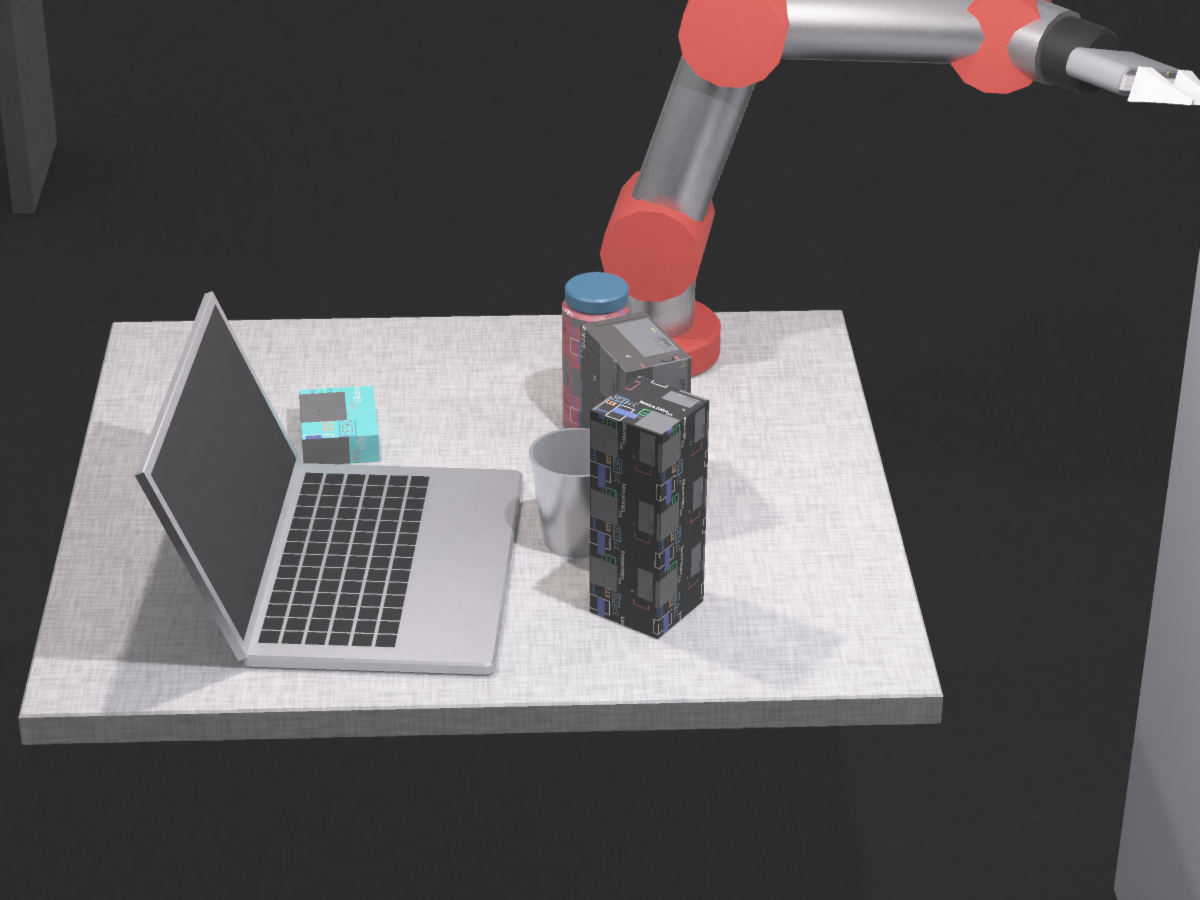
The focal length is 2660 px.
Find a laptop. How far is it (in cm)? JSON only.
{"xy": [322, 532], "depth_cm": 228.9}
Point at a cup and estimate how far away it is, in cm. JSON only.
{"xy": [563, 489], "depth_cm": 223.5}
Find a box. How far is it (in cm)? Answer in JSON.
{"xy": [339, 425], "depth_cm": 241.3}
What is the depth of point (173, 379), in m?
2.176
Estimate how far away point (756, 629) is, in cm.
219.0
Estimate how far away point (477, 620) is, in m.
2.178
